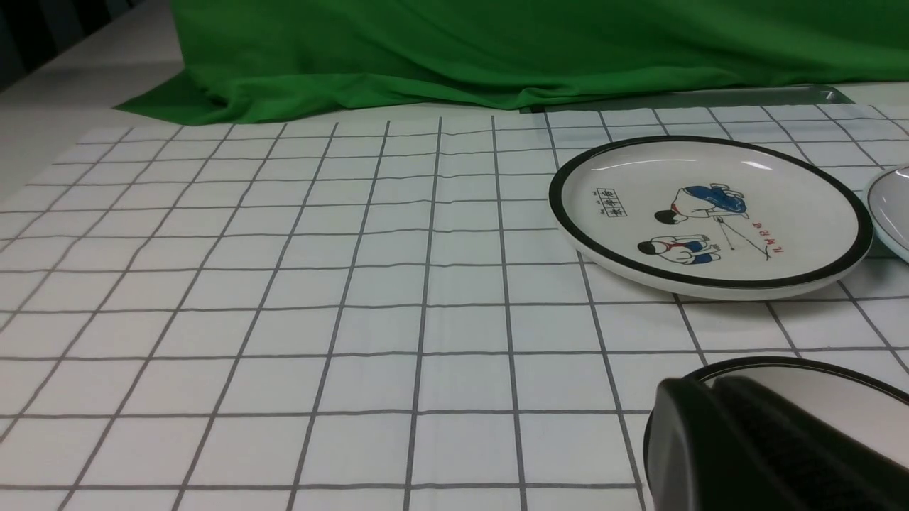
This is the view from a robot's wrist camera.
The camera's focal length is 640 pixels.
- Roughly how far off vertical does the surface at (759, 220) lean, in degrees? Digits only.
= 89
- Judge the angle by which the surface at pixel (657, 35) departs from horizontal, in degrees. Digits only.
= 89
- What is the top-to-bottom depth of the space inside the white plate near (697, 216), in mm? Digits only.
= 18
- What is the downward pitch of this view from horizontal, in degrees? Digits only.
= 35
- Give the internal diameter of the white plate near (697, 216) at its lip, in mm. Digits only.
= 177
